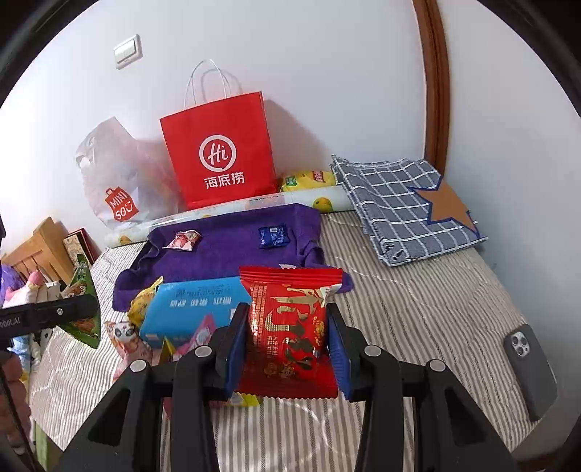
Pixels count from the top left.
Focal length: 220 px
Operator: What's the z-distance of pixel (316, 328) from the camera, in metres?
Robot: 0.101 metres or so.
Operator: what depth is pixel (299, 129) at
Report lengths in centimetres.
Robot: Looks like 50.3 centimetres.
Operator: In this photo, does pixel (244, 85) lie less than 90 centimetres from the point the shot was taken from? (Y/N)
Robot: Y
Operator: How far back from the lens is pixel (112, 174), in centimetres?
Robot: 37.7 centimetres from the camera.
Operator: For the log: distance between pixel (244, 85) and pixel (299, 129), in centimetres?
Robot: 18.0 centimetres or so.
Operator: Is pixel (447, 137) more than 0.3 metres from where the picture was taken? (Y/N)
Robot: Y
